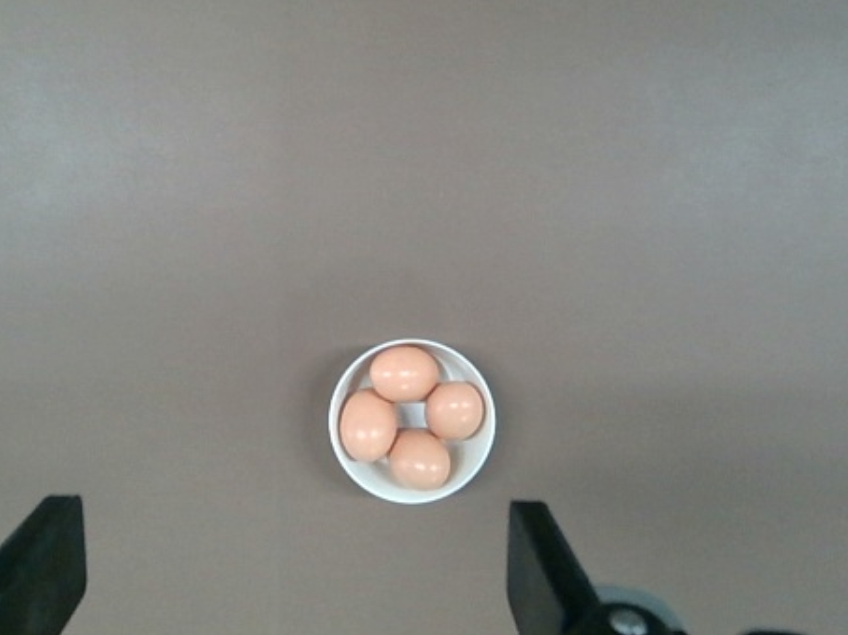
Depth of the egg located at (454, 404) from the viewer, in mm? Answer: It's roughly 521 millimetres from the lens.
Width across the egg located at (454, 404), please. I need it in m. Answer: That'd be about 0.040 metres.
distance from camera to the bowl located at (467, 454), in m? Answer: Somewhere near 0.530 metres.
